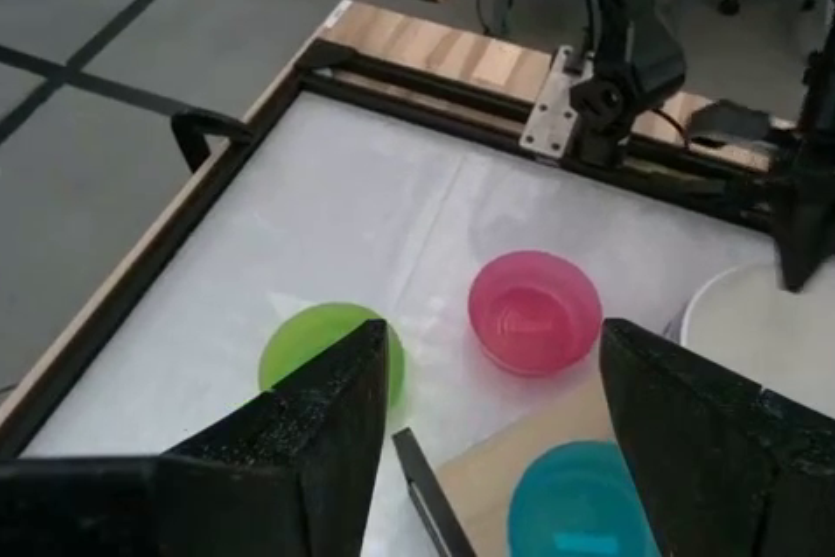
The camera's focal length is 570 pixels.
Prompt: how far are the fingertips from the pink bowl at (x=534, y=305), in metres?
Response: Around 0.440 meters, I'd say.

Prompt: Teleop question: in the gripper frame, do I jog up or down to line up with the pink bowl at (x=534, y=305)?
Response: Move down.

